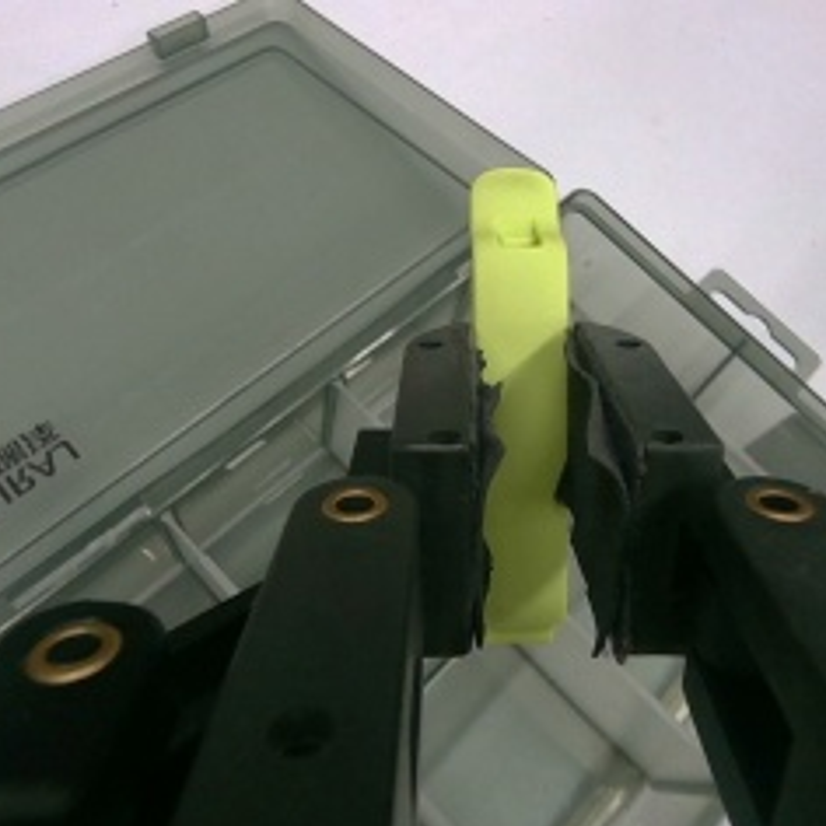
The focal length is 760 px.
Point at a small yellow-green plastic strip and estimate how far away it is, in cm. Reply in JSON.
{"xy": [523, 309], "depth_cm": 9.1}
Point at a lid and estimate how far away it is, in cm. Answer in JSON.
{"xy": [33, 302], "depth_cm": 20.7}
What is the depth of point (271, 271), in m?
0.23
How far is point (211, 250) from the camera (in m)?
0.23
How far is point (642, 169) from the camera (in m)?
0.28
